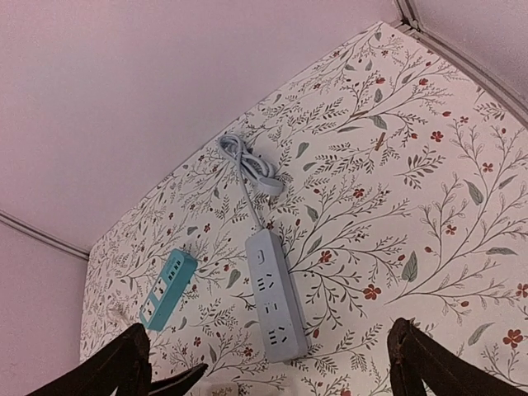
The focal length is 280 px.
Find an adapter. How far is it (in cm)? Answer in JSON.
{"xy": [277, 309], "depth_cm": 30.9}
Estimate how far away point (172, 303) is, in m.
0.455
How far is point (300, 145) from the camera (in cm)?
44.6
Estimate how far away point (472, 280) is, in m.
0.217
